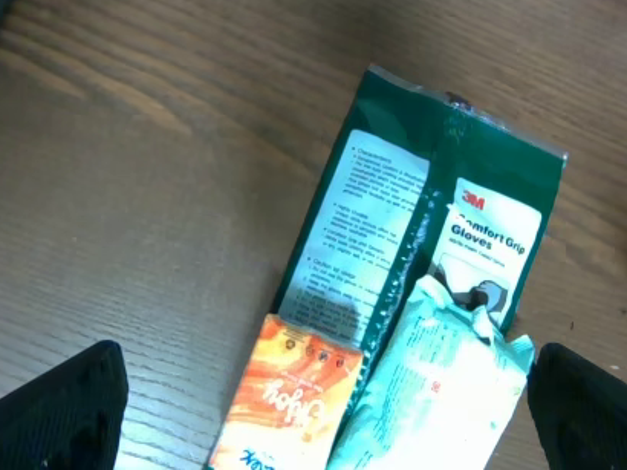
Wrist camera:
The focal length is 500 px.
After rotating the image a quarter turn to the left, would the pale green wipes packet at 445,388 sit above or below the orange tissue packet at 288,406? above
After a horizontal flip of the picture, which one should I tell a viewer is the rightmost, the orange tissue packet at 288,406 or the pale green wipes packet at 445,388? the orange tissue packet
